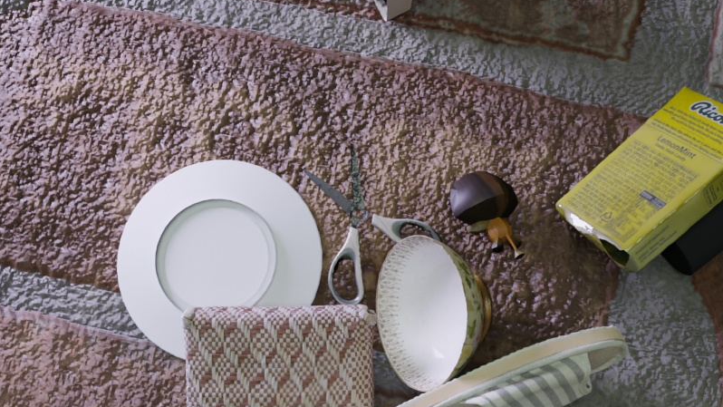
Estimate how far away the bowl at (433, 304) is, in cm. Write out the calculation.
Edge pixels: (425, 235), (425, 392)
Physical size parallel to the image plane ≈ 14.7 cm
Size in pixels = 392 - 235 = 157 px
Focal length ≈ 830 px
Distance = focal length * physical size / size in pixels = 830 * 14.7 / 157 = 77.7 cm
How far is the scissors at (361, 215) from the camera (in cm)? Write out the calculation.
Edge pixels: (350, 146), (345, 304)
Physical size parallel to the image plane ≈ 15.8 cm
Size in pixels = sqrt((350 - 345)^2 + (304 - 146)^2) = 158 px
Distance = focal length * physical size / size in pixels = 830 * 15.8 / 158 = 83.0 cm
